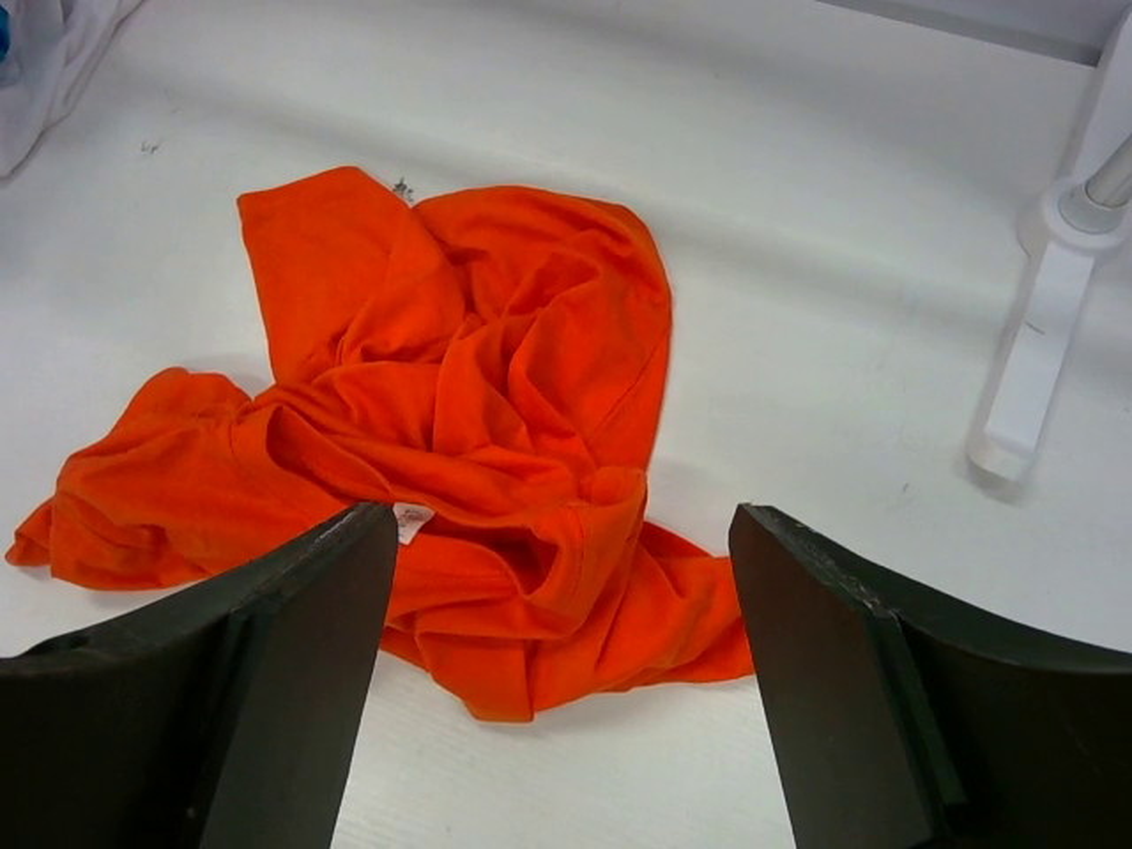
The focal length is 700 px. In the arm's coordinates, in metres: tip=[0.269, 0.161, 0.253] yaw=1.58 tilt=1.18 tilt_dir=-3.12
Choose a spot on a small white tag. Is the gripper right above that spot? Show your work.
Small white tag: at (414, 517)
Going straight down, the gripper lands at: (582, 590)
Gap right in the image ≈ -0.090 m
Gap up in the image ≈ 0.042 m
Image right, in the arm's axes = (cos(yaw), sin(yaw)) = (cos(1.58), sin(1.58)) = (-0.009, 1.000)
Image up, in the arm's axes = (-sin(yaw), cos(yaw)) = (-1.000, -0.009)
Move = gap right * image right + gap up * image up = -0.090 * (-0.009, 1.000) + 0.042 * (-1.000, -0.009) = (-0.041, -0.090) m
Target = tip + move = (0.269, 0.161) + (-0.041, -0.090) = (0.228, 0.071) m
Distance to move = sqrt((-0.041)^2 + (-0.090)^2) = 0.099 m
Lined up (within 0.02 m)? 0.099 >= 0.02, so no
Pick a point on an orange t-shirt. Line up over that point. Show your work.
Orange t-shirt: at (469, 340)
Going straight down, the gripper lands at: (582, 590)
Gap right in the image ≈ -0.061 m
Gap up in the image ≈ 0.136 m
Image right, in the arm's axes = (cos(yaw), sin(yaw)) = (cos(1.58), sin(1.58)) = (-0.009, 1.000)
Image up, in the arm's axes = (-sin(yaw), cos(yaw)) = (-1.000, -0.009)
Move = gap right * image right + gap up * image up = -0.061 * (-0.009, 1.000) + 0.136 * (-1.000, -0.009) = (-0.135, -0.062) m
Target = tip + move = (0.269, 0.161) + (-0.135, -0.062) = (0.134, 0.099) m
Distance to move = sqrt((-0.135)^2 + (-0.062)^2) = 0.149 m
Lined up to begin with (within 0.02 m)? 0.149 >= 0.02, so no
